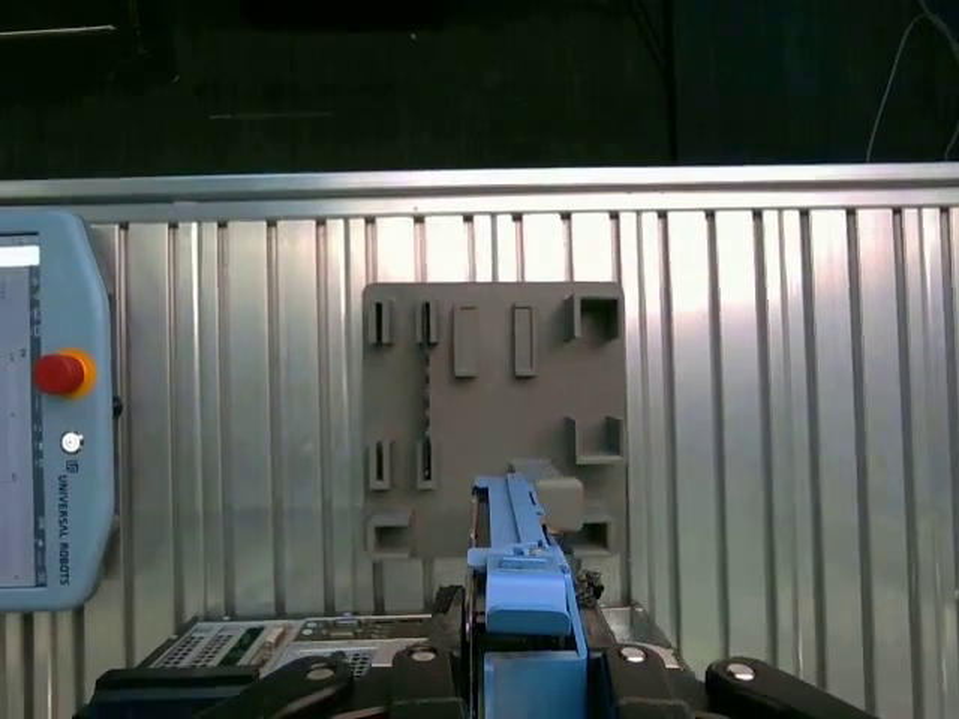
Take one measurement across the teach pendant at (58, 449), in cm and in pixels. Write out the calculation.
Actual span ≈ 28.9 cm
Edges: (58, 211), (58, 610)
Apparent span = 610 - 211 = 399 px
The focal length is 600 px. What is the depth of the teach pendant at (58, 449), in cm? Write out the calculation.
Depth = focal length · actual span / apparent span = 600 · 28.9 / 399 = 43.5 cm
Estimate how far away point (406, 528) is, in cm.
45.0
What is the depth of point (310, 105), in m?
1.293
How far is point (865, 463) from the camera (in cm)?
48.5
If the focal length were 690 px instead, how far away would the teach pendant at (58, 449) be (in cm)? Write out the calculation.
Depth = focal length · actual span / apparent span = 690 · 28.9 / 399 = 50.0 cm
